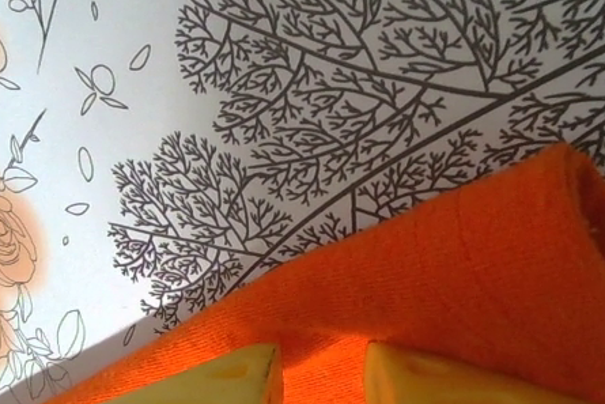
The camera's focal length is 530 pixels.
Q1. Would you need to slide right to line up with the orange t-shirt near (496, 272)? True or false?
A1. true

